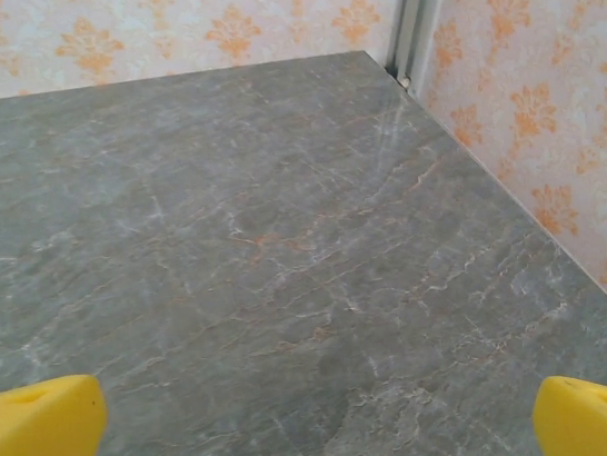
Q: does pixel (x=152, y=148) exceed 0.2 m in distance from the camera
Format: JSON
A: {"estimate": true}
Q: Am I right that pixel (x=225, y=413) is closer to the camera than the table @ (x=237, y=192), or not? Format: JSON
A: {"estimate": true}
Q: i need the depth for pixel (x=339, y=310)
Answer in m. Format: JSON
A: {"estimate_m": 0.272}
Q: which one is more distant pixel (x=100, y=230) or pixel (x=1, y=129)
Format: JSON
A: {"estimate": "pixel (x=1, y=129)"}
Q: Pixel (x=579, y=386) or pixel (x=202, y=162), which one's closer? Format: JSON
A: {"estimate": "pixel (x=579, y=386)"}
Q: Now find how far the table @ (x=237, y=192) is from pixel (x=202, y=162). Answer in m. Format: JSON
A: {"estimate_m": 0.050}
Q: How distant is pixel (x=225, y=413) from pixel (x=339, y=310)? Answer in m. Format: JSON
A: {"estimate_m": 0.090}
